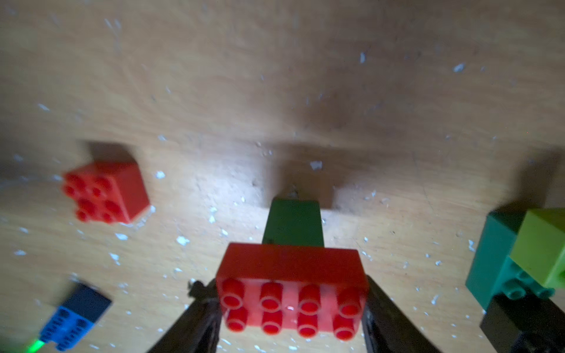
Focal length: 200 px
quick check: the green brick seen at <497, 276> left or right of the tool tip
Right
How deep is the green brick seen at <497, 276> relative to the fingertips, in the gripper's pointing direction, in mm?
22mm
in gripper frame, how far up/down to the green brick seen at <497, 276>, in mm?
20mm down
